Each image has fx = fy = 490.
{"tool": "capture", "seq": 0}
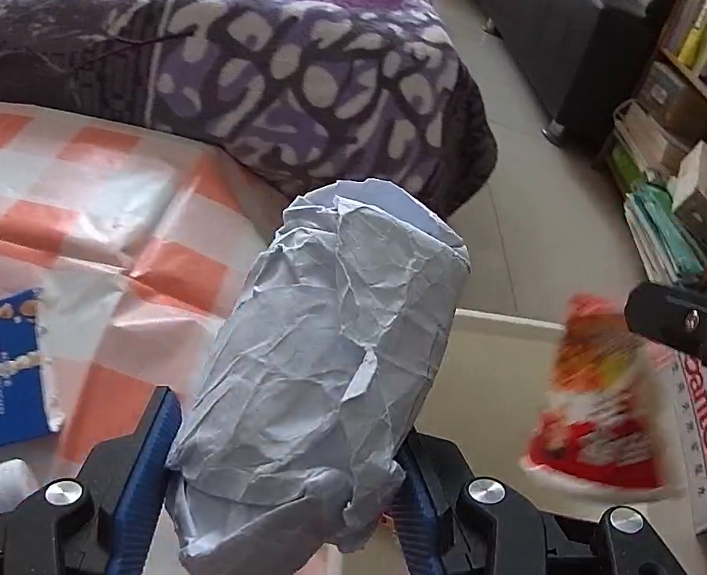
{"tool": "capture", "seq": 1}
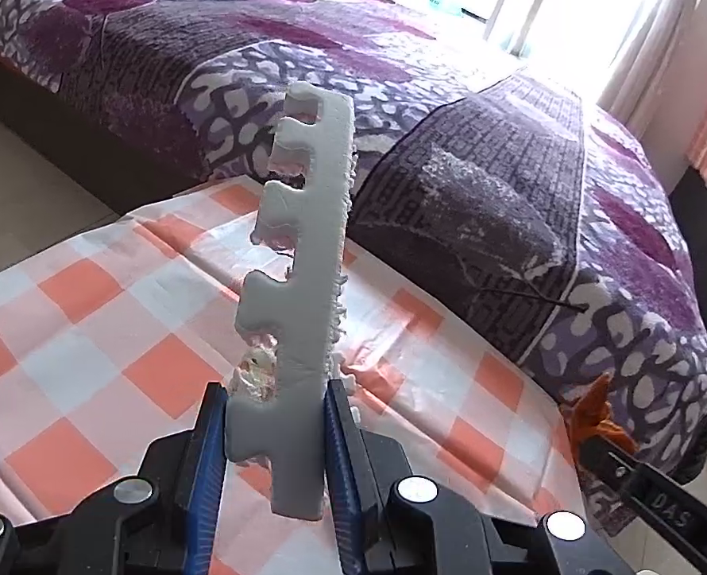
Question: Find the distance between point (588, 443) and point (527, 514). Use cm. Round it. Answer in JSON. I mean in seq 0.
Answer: {"estimate_cm": 12}

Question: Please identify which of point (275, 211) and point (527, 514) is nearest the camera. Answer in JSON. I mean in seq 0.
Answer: {"estimate": "point (527, 514)"}

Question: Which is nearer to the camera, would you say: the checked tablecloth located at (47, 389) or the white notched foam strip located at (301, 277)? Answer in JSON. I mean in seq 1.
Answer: {"estimate": "white notched foam strip"}

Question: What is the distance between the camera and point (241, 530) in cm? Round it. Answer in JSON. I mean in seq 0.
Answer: {"estimate_cm": 8}

